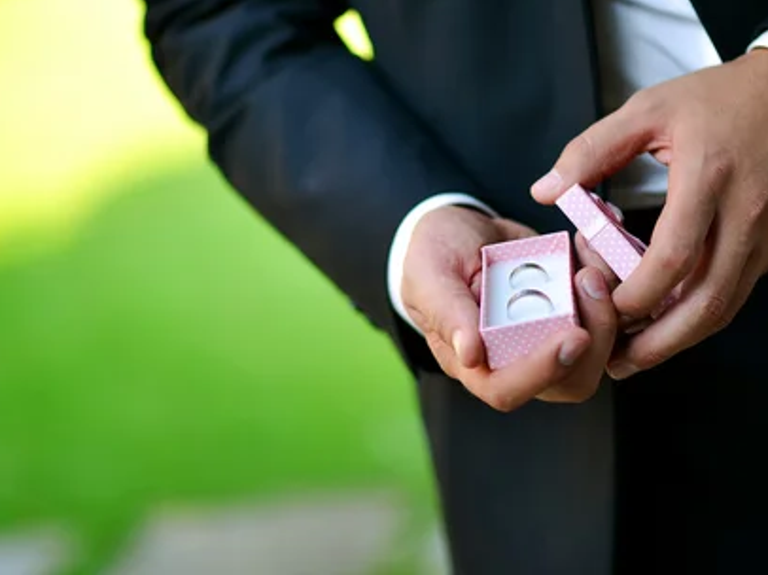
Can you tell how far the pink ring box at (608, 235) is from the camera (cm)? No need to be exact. 90 cm
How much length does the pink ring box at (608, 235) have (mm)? 66 mm
